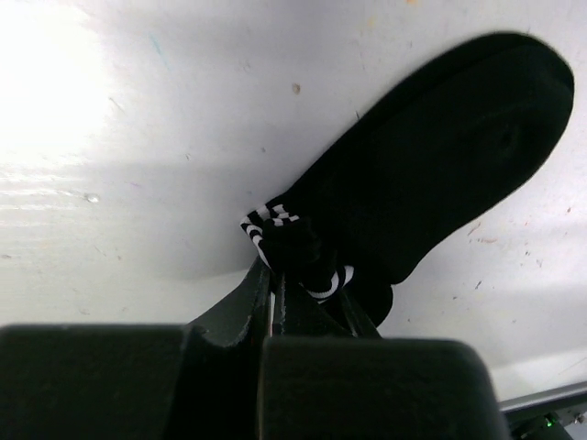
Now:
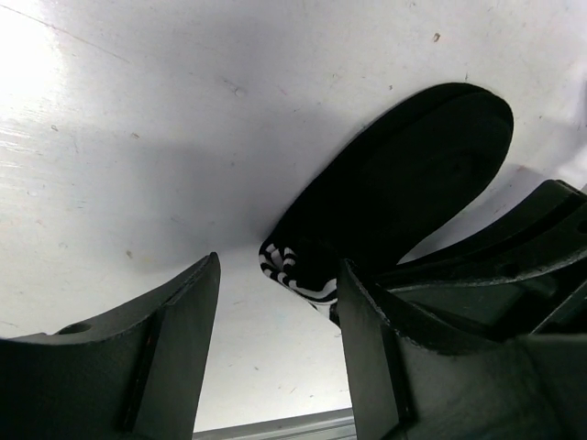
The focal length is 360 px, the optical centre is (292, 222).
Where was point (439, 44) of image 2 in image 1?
[303, 94]
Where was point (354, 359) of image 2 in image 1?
on the gripper
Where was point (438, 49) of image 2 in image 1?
[304, 99]
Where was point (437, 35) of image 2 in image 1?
[296, 86]
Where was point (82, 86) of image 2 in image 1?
out of view
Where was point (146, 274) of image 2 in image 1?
hidden
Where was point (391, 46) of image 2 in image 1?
[242, 112]
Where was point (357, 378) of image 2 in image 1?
on the gripper
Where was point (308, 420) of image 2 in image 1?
out of view
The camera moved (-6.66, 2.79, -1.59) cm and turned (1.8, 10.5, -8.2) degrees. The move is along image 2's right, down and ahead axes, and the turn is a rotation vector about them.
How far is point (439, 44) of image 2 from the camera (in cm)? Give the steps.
Match in image 1: (303, 94)
Lens distortion: small
With the camera's turn undone = (303, 94) rotated by (-1.8, -10.5, 8.2) degrees = (254, 104)
Shift in x = 254 - 439 = -185 px
Pixels from centre = 254 - 292 = -38 px
Depth = (focal length * move right - pixels from centre * move ahead) / shift = (360 * (-6.66) - (-38) * (-1.59)) / (-185) = (-2397.6 - 60.42) / (-185) = -2458.02 / (-185) = 13.3 cm
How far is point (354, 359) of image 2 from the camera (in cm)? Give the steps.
Match in image 1: it moves with the camera, so can't triangulate
Estimated depth: about 10.9 cm
